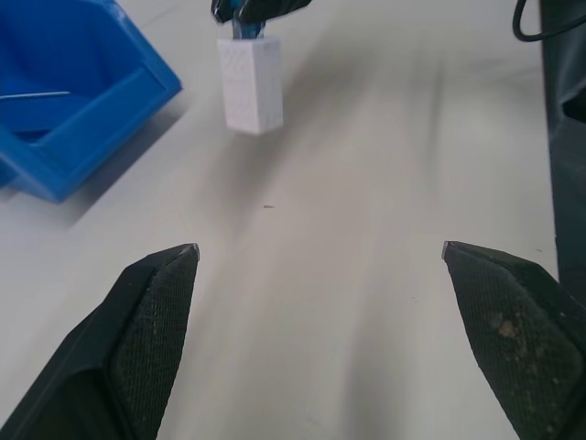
the depth at the point at <57, 98>?

279 millimetres.

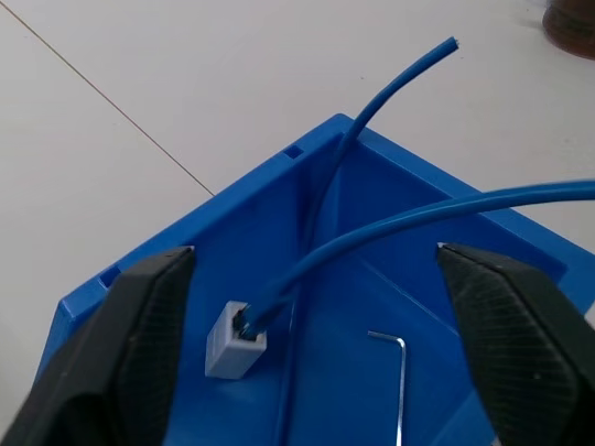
the depth at the point at <442, 197>?

183 millimetres.

